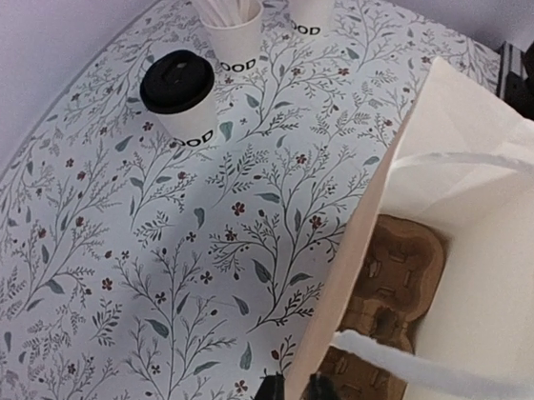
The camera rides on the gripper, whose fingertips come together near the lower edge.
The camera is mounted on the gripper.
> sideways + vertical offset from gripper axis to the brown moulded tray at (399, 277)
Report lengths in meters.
Right: 0.11 m, down: 0.12 m.
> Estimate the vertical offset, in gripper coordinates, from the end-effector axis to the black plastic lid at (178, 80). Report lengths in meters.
Up: 0.09 m.
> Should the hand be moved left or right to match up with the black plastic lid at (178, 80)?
Left.
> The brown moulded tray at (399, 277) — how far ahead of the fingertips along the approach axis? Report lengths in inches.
Around 9 in.
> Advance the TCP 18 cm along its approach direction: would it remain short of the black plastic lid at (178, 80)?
Yes.
